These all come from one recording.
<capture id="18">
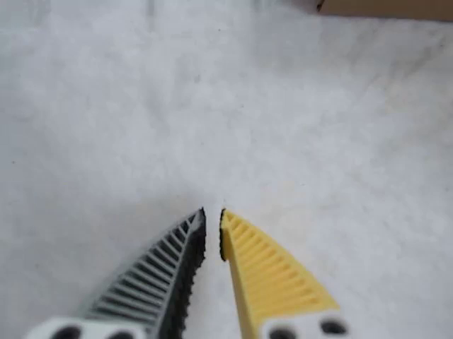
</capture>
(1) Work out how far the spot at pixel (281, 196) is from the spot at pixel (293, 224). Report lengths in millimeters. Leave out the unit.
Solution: 17
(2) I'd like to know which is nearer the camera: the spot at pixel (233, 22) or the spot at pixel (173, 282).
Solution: spot at pixel (173, 282)
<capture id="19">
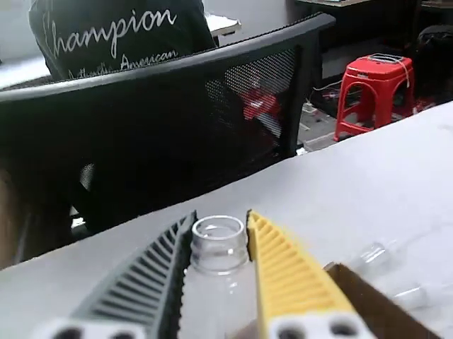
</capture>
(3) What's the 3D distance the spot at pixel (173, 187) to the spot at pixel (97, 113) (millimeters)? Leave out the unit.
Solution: 191
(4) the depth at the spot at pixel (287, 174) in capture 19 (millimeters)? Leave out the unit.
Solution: 490
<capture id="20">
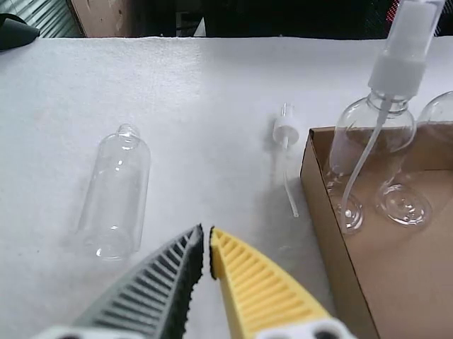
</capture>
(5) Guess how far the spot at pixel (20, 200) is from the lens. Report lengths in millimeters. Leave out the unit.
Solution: 255
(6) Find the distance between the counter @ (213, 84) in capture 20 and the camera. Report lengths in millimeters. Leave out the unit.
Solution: 362
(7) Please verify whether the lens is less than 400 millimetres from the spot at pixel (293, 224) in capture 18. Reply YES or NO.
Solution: YES
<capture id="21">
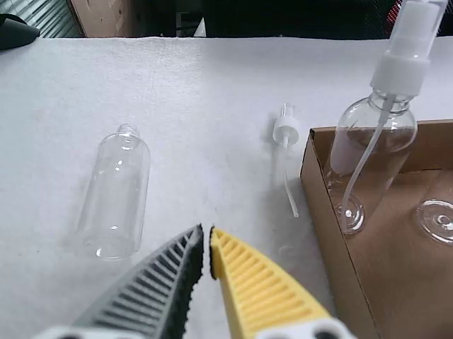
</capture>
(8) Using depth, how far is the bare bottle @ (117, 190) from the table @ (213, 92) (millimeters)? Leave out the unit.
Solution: 157
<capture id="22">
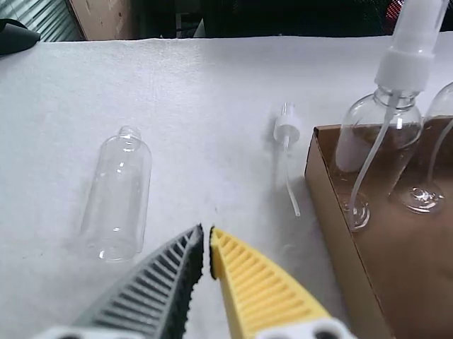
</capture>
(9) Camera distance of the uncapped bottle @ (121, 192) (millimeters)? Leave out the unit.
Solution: 261
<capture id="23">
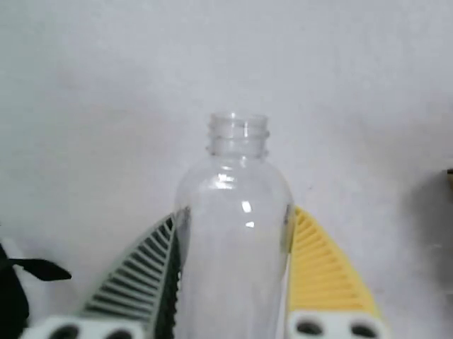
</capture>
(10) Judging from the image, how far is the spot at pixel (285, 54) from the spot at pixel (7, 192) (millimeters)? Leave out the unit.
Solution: 238
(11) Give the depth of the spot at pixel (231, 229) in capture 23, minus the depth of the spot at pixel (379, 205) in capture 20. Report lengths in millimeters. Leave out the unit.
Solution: -115
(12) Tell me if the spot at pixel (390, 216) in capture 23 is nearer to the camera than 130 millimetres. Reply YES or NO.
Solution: NO
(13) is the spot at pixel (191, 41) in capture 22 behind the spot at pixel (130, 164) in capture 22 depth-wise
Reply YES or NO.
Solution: YES
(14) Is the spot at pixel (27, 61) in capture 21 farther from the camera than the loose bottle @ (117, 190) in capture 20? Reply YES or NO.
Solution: YES
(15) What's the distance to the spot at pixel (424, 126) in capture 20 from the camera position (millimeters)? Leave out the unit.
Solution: 229
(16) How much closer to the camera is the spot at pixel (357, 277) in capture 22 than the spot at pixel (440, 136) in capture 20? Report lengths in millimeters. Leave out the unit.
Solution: 72
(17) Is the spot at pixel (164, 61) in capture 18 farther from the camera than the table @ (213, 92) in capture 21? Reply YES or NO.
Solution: NO
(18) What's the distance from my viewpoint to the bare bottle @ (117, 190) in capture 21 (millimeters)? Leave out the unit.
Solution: 259
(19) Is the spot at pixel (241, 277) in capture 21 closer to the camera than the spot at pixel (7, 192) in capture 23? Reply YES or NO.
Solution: YES
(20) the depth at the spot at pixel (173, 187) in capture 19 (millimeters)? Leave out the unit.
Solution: 537
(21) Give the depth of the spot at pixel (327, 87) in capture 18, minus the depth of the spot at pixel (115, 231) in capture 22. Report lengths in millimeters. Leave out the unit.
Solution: -46
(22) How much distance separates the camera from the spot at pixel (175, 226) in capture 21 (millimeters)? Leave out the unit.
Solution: 236
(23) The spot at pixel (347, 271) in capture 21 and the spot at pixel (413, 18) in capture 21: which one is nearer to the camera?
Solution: spot at pixel (413, 18) in capture 21
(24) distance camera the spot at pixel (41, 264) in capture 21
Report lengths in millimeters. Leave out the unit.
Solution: 218
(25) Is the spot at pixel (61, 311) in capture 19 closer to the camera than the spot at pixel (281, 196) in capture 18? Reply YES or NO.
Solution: NO
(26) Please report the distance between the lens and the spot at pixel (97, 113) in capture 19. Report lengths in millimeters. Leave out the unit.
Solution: 388
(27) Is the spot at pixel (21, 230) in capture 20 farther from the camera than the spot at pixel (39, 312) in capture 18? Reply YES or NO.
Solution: YES
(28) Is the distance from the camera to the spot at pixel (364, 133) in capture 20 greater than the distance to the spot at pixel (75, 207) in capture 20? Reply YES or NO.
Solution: NO
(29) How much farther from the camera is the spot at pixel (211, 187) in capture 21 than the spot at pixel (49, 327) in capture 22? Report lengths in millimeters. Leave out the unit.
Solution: 68
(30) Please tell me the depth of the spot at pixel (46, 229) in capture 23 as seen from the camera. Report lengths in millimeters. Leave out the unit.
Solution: 252
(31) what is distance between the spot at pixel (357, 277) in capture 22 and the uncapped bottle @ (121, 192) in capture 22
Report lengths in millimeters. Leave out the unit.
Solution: 185
